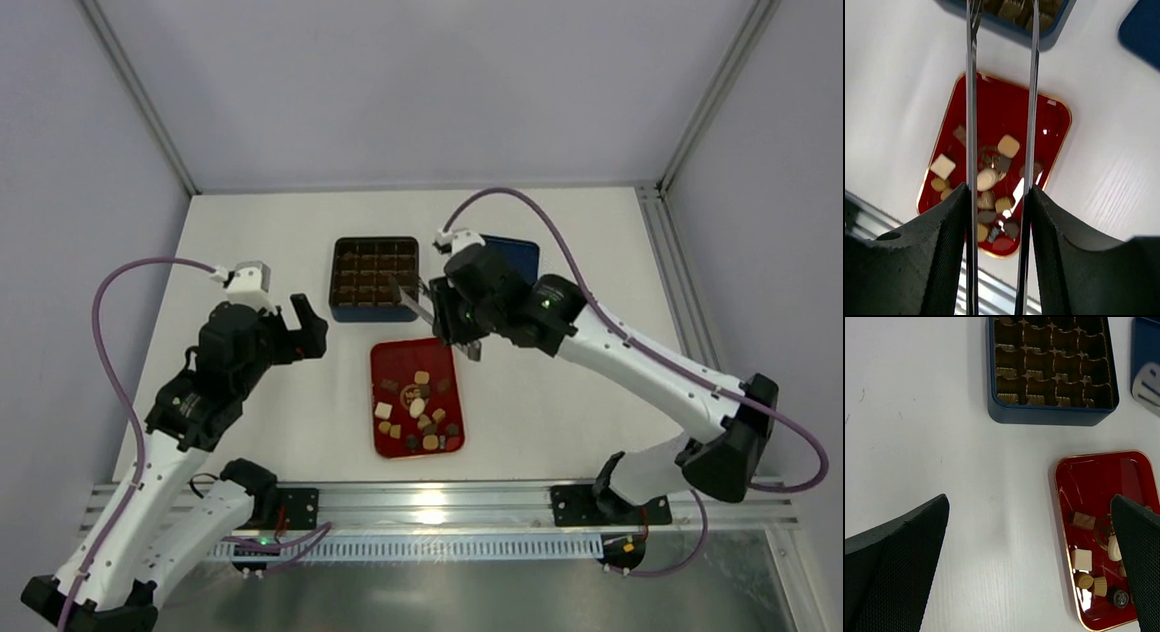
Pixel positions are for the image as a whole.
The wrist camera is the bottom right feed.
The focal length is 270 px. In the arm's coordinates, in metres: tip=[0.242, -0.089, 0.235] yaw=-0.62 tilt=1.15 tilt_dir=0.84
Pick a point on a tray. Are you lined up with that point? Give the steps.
Tray: at (1103, 476)
Spot straight below the gripper: (989, 525)
Offset right in the image ~ 0.170 m
Offset up in the image ~ 0.076 m
Image right, in the arm's axes = (cos(yaw), sin(yaw)) = (cos(-0.62), sin(-0.62)) = (0.814, -0.581)
Image up, in the arm's axes = (-sin(yaw), cos(yaw)) = (0.581, 0.814)
Move = offset right * image right + offset up * image up = 0.170 * (0.814, -0.581) + 0.076 * (0.581, 0.814) = (0.183, -0.037) m
New position = tip + move = (0.242, -0.089) + (0.183, -0.037) = (0.425, -0.126) m
Distance to move = sqrt(0.183**2 + (-0.037)**2) = 0.187 m
Lined up (within 0.02 m)? 0.187 >= 0.02, so no
